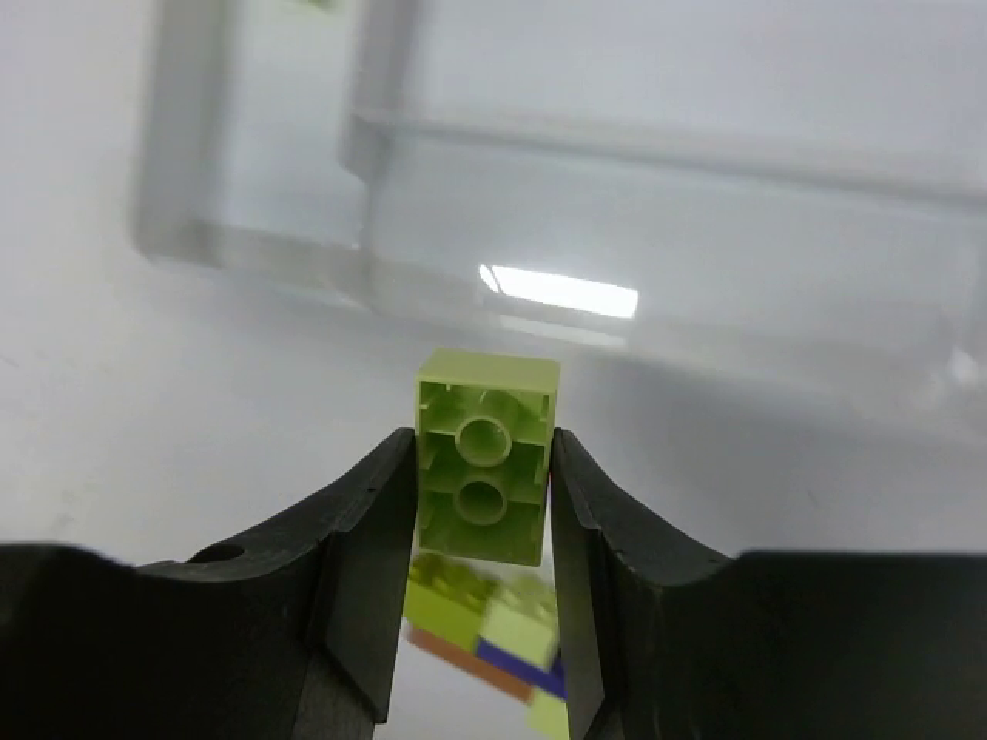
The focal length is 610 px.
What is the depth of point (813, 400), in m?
0.25
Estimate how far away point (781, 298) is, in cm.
25.2
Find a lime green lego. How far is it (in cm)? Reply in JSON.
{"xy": [485, 415], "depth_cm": 13.2}
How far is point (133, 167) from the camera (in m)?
0.34
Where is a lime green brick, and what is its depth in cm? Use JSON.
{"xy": [518, 625], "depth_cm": 26.5}
